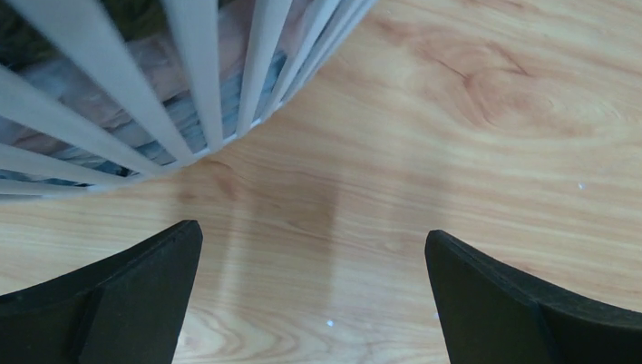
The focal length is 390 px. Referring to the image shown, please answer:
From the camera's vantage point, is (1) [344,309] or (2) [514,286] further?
(1) [344,309]

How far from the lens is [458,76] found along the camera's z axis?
241 mm

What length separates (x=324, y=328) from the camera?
0.692ft

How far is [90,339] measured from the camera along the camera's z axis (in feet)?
0.253

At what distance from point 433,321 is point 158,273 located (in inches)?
6.61

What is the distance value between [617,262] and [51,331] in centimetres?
30.3

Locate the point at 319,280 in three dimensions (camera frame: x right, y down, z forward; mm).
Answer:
(-1, 53, 213)

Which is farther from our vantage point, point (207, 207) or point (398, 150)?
point (398, 150)

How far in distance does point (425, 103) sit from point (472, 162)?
1.82 inches

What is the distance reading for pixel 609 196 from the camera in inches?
10.05

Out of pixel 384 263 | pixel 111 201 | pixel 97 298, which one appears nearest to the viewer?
pixel 97 298

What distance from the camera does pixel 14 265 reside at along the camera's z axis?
184 mm

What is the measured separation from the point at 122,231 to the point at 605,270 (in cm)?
28.9

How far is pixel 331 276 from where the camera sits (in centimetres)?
21.4

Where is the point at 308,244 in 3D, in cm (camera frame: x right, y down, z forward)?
(-0.7, 3.4, 21.3)

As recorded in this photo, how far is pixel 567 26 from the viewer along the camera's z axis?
261 mm

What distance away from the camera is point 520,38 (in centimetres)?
25.2

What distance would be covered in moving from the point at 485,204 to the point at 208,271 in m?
0.165

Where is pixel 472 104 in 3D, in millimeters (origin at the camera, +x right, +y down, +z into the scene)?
(93, -47, 241)

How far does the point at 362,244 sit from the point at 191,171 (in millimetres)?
101

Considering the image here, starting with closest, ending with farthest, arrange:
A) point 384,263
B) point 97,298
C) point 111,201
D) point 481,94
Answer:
point 97,298 < point 111,201 < point 384,263 < point 481,94

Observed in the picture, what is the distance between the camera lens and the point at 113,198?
195mm
